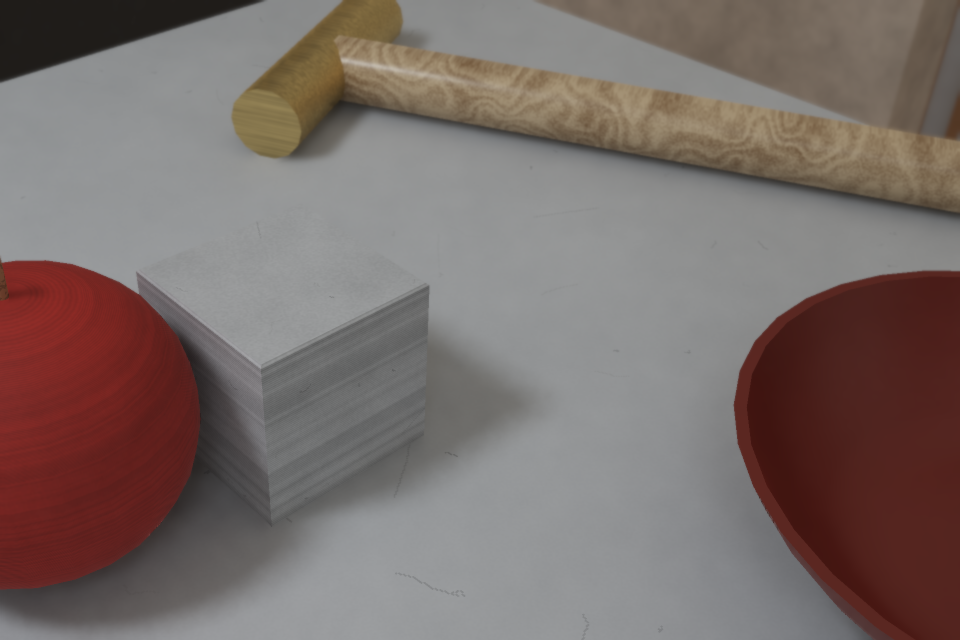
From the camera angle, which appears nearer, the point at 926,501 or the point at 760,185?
the point at 926,501

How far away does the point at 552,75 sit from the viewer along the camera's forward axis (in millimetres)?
435

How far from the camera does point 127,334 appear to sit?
9.47 inches

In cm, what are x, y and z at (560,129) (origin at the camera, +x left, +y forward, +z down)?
(-3.0, 43.4, -7.1)

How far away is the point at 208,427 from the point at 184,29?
28.5cm

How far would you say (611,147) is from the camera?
1.430 feet

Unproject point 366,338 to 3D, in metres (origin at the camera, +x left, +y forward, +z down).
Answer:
(0.026, 0.272, 0.004)

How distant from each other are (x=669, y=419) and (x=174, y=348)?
0.448ft

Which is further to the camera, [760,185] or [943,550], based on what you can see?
[760,185]

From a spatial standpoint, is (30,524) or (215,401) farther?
(215,401)

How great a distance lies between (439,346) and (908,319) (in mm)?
130

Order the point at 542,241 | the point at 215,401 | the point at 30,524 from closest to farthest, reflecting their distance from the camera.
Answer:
the point at 30,524 < the point at 215,401 < the point at 542,241

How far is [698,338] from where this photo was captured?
35.0 cm

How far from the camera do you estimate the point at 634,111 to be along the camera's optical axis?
0.42m

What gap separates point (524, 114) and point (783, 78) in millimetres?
1417

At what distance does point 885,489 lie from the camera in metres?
0.30

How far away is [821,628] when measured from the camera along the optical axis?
264 mm

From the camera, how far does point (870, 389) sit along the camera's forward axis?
1.024 ft

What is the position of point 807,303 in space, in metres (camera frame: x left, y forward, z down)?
(-0.085, 0.305, -0.004)

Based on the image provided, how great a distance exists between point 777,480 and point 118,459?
0.477ft

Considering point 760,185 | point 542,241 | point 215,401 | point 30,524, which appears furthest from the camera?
point 760,185

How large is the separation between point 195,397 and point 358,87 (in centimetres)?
21.8

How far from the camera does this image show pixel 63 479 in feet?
0.74
